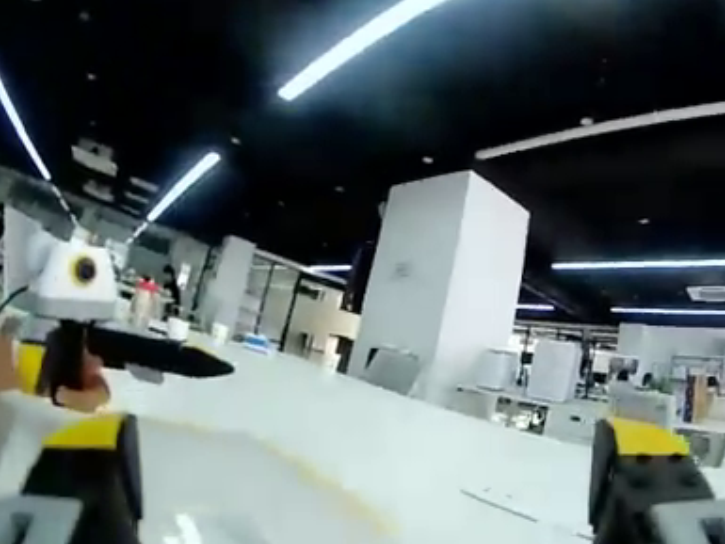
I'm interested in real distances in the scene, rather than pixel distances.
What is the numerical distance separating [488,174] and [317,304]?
9.024 ft

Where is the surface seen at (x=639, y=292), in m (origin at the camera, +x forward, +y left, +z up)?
(5.093, -4.312, -0.379)

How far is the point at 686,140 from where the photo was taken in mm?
2204

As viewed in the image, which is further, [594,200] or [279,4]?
[594,200]

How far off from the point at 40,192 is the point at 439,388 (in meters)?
6.37

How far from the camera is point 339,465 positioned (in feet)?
1.60

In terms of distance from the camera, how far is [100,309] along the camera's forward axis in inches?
11.26

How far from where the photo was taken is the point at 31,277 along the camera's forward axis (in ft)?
0.80

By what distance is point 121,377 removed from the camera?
57.4 centimetres

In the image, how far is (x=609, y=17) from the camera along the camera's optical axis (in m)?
1.64

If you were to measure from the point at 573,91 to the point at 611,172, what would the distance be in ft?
3.38

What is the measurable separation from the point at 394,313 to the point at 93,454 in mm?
3345

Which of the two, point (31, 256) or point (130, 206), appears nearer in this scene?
point (31, 256)

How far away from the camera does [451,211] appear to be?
3.35 meters

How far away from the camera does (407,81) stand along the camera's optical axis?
107.39 inches

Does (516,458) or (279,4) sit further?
(279,4)

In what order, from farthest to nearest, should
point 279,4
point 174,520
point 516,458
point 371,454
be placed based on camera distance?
point 279,4 → point 516,458 → point 371,454 → point 174,520

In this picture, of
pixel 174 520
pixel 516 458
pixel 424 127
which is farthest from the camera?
pixel 424 127

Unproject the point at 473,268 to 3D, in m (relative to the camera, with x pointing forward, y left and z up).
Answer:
(3.265, -0.939, 0.027)

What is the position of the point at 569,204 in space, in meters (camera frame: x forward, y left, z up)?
(3.610, -2.113, 0.672)

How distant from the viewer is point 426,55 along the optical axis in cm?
243.8

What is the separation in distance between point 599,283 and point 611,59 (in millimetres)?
4090

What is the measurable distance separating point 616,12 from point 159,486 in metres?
2.71
